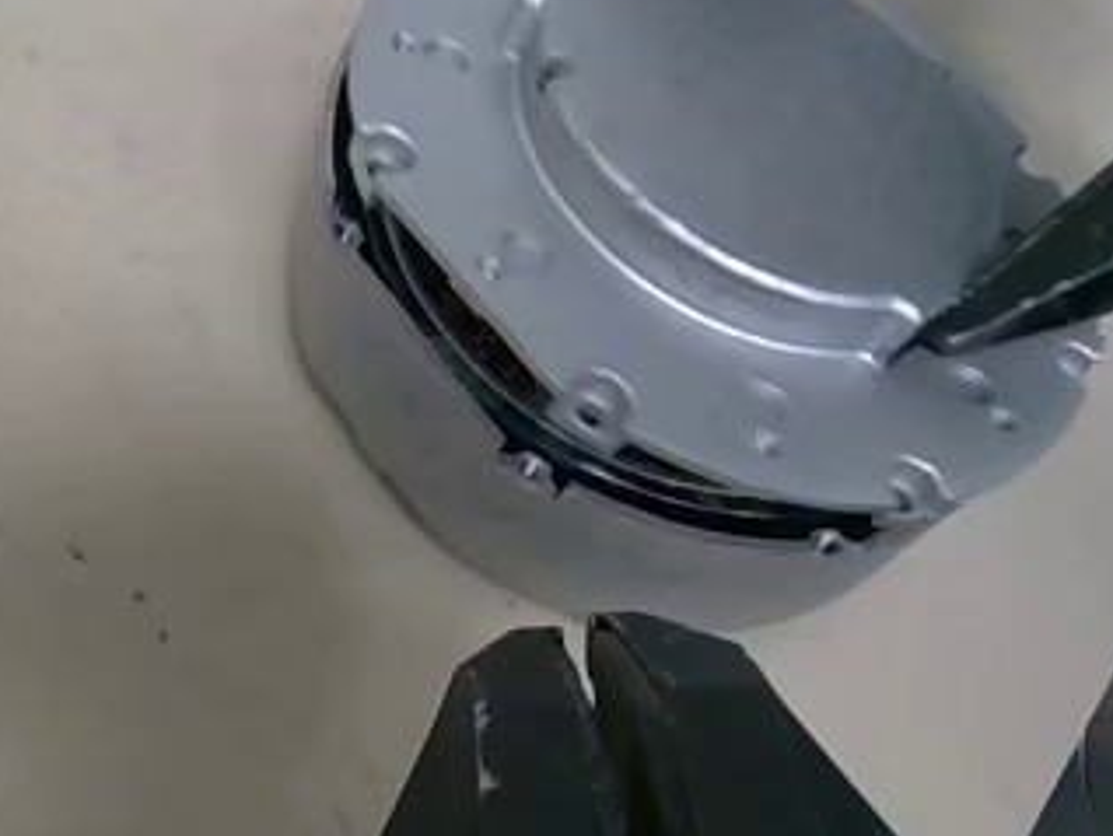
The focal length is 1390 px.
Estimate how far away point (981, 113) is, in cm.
16.2
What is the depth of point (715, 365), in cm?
13.7
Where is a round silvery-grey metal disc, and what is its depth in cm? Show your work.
Position in the image: (684, 169)
Edge pixels: (352, 95), (961, 279)
Size in the image = √((961 - 352)² + (279 - 95)²) = 636 px
Physical size ≈ 6.7 cm
Depth = focal length · physical size / size in the image = 1390 · 6.7 / 636 = 14.6 cm
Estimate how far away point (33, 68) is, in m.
0.170
